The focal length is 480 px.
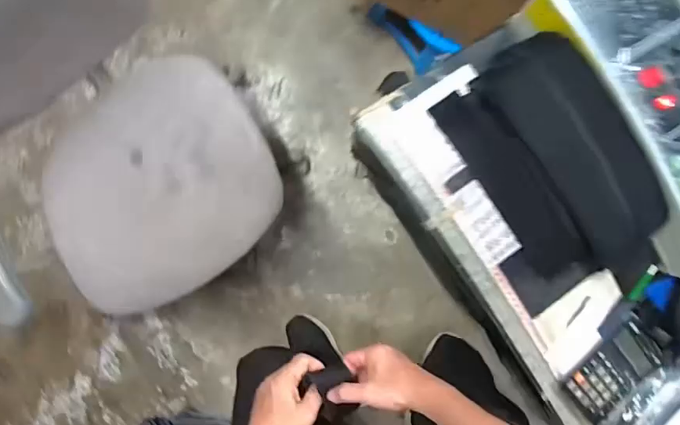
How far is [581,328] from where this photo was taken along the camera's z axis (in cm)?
56.3

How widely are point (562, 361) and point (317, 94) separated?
94.6 cm

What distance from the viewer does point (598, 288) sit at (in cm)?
56.5

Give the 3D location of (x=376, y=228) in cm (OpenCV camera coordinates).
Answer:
(9.7, 4.3, 127.1)

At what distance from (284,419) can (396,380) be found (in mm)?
150

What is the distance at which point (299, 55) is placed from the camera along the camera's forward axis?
4.162ft

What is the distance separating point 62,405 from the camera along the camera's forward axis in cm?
132.6

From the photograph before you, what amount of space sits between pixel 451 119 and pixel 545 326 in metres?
0.287

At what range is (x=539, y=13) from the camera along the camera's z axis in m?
0.473

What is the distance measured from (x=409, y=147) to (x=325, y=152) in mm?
731

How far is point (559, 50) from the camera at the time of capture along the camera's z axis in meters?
0.468

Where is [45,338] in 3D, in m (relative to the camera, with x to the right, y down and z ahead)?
(-0.937, 0.350, 1.274)

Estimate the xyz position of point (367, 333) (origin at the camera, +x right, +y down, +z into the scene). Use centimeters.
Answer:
(7.3, 32.9, 128.8)

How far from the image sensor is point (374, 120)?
558mm

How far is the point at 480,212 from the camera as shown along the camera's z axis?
1.864 feet

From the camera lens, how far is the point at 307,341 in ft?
4.118
